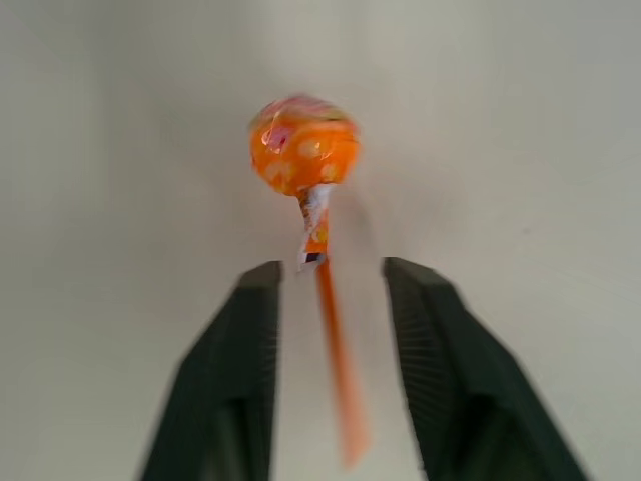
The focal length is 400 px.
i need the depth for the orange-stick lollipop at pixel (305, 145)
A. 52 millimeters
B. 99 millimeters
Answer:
B. 99 millimeters
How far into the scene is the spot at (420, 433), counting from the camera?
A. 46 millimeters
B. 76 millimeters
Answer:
B. 76 millimeters
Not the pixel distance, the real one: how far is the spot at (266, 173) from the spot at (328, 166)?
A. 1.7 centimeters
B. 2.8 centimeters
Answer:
A. 1.7 centimeters
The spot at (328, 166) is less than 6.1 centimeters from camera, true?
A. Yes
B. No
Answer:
B. No
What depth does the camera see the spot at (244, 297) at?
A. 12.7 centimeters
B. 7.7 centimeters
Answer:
B. 7.7 centimeters
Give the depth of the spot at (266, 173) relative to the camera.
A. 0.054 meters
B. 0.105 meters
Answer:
B. 0.105 meters
